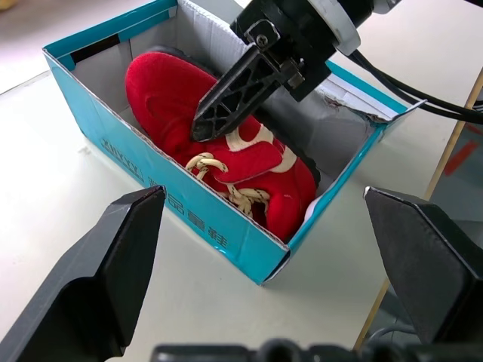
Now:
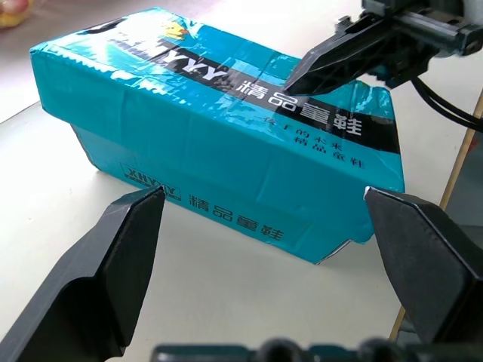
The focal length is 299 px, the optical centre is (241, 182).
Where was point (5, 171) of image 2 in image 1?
out of view
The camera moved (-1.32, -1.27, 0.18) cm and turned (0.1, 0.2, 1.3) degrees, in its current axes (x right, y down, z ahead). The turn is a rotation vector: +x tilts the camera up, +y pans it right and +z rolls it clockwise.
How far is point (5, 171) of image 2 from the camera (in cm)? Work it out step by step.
In image 1: out of view, so can't triangulate
Estimated depth ≈ 22.0 cm
